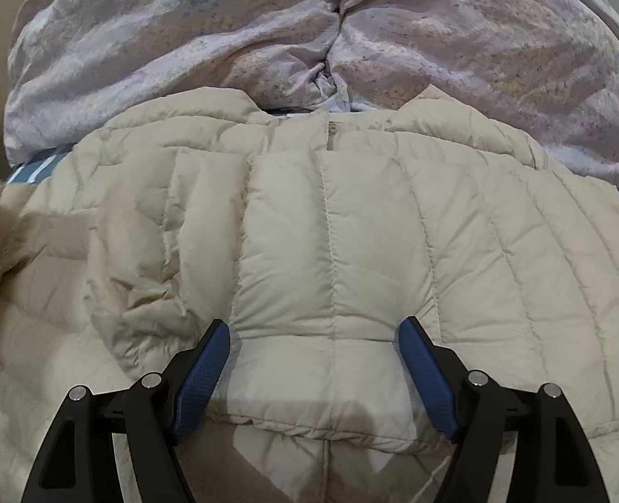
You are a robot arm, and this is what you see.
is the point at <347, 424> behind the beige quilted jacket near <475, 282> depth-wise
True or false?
False
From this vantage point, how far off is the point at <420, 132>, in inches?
The point at <420, 132> has a depth from the camera of 7.4 inches.
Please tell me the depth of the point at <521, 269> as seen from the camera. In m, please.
Relative to the camera, the point at <521, 269> sits at a depth of 0.115 metres.
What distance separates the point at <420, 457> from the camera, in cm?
Looking through the camera, the point at <420, 457> is about 7.9 centimetres away.
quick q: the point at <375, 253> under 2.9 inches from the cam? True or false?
False
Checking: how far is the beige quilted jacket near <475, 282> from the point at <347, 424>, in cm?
Taking depth into account, the beige quilted jacket near <475, 282> and the point at <347, 424> are 8.5 centimetres apart.
